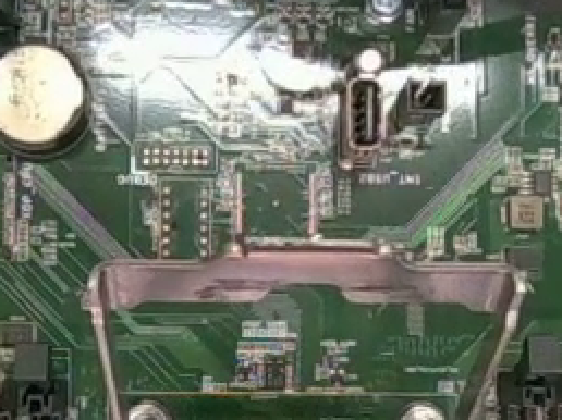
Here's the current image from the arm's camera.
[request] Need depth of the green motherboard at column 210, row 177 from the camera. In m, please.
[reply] about 0.180 m
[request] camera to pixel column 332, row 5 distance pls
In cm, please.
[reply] about 18.8 cm
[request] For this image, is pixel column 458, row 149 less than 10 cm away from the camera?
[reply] nope
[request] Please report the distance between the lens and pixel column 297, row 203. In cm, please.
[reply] about 18.0 cm
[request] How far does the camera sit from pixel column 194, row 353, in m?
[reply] about 0.173 m
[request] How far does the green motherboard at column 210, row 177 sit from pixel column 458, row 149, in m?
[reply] about 0.052 m
